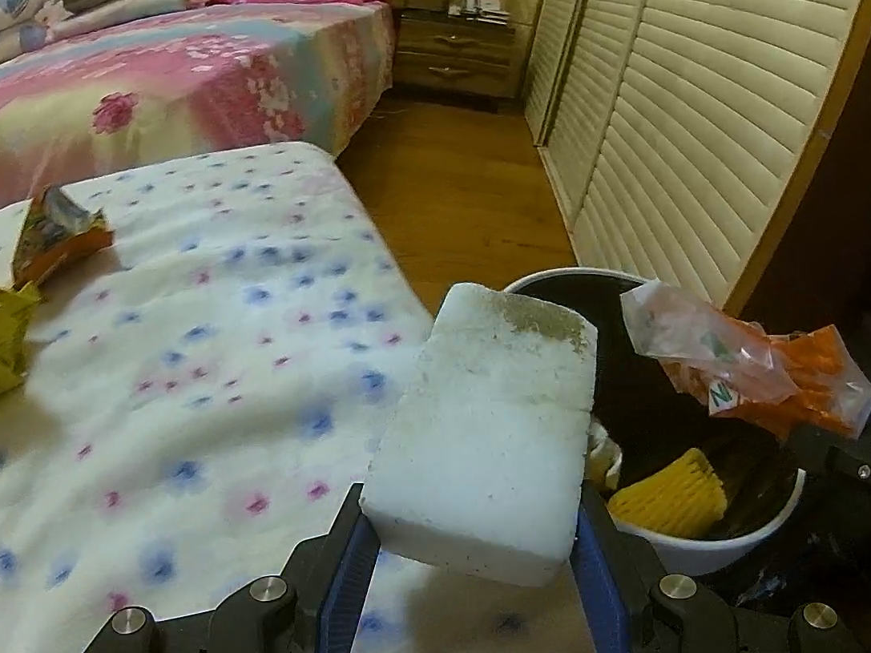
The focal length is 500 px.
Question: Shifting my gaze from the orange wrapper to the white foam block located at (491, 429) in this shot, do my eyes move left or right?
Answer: right

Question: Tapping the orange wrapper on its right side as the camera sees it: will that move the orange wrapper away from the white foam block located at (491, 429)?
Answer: yes

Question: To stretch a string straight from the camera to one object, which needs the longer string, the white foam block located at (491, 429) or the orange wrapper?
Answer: the orange wrapper

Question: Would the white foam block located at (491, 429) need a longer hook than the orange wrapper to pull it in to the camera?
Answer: no

